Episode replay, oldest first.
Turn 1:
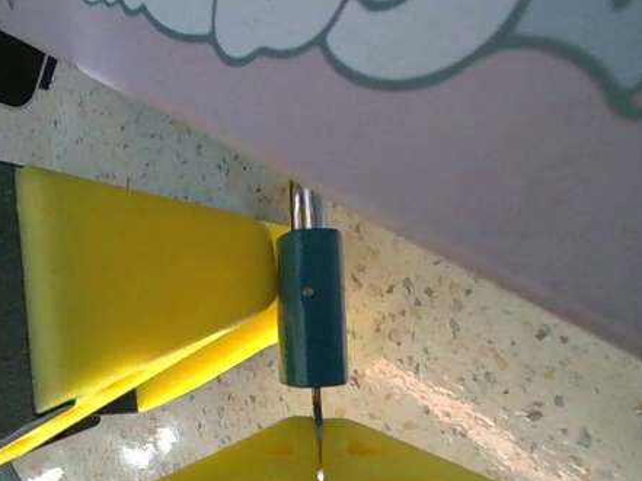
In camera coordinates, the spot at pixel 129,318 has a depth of 0.081 meters.
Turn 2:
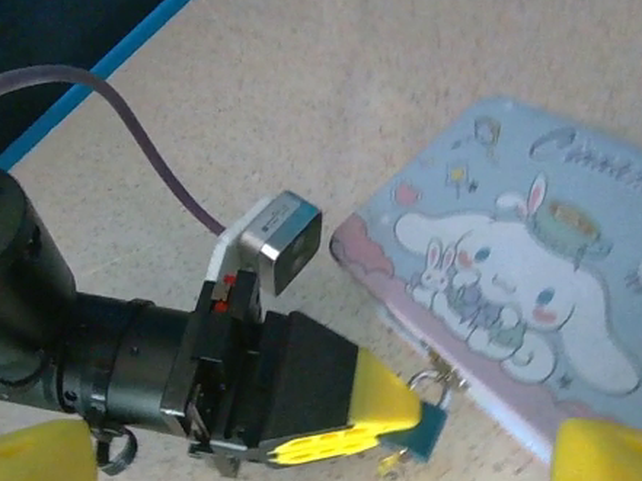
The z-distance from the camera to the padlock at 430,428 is 0.256 meters.
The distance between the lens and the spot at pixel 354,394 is 0.241 meters.
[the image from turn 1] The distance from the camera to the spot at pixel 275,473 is 0.073 meters.
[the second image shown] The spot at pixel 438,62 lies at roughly 0.462 meters from the camera.
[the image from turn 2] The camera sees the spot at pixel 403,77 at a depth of 0.469 meters.
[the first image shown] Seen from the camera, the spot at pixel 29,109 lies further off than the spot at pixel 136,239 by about 0.201 meters.
